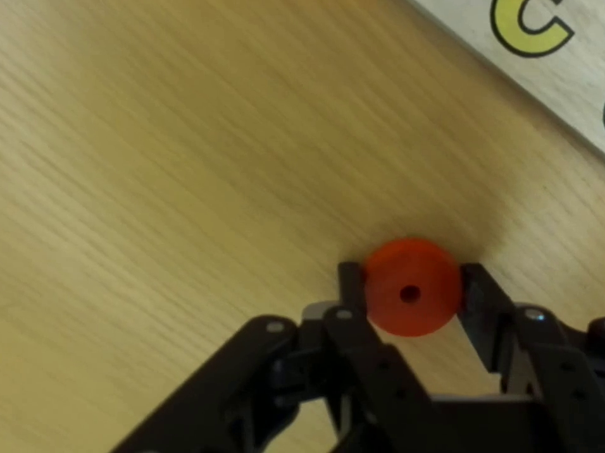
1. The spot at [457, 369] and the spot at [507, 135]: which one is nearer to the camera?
spot at [507, 135]
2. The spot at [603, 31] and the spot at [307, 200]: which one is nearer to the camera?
spot at [603, 31]
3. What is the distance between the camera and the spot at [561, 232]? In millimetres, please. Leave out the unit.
158
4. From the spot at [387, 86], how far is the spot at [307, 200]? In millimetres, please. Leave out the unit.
46
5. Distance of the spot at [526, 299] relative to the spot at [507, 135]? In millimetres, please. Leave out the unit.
63
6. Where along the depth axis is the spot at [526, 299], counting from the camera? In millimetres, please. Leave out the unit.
169
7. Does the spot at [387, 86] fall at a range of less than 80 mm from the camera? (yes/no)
No.
